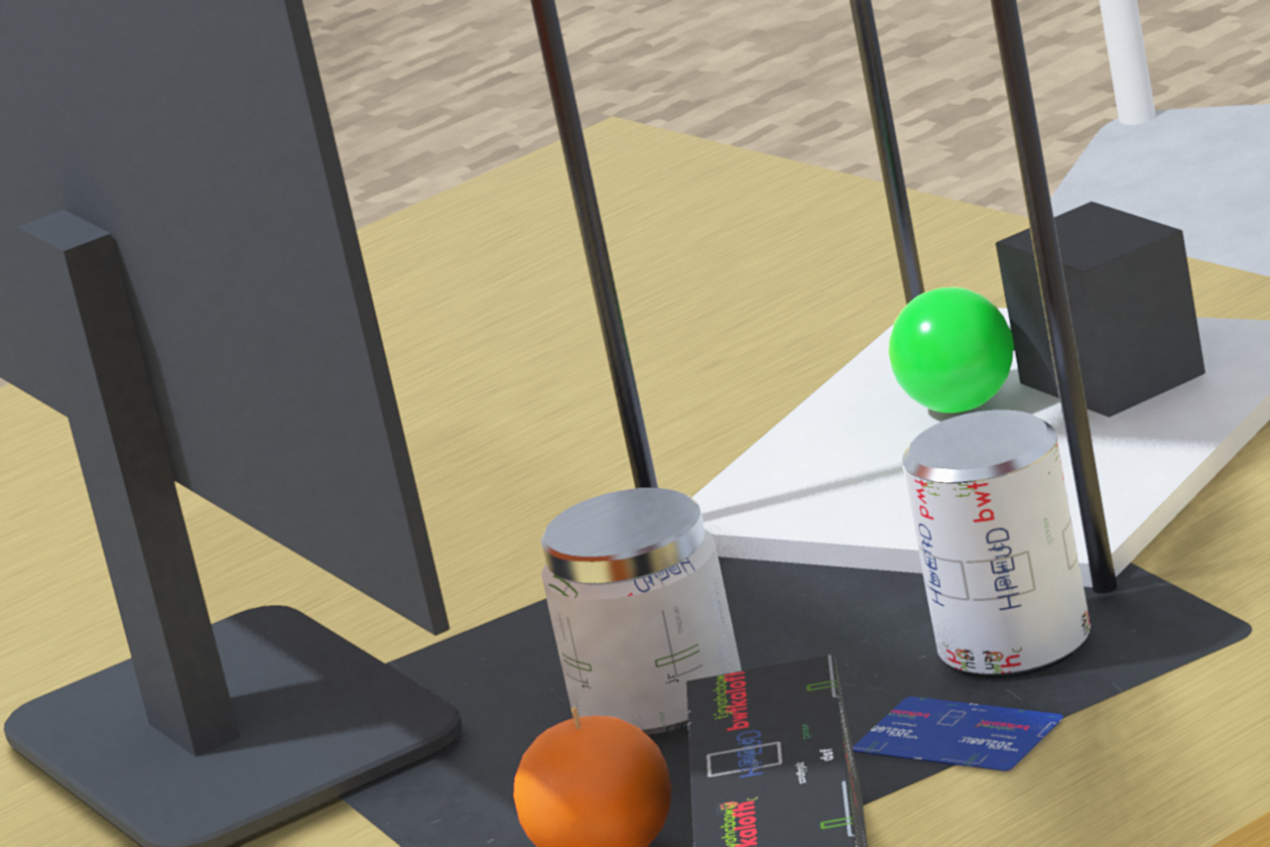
The Euclidean distance from the ball at pixel (x=951, y=349) to the can at pixel (x=996, y=544) measures 0.3 metres.
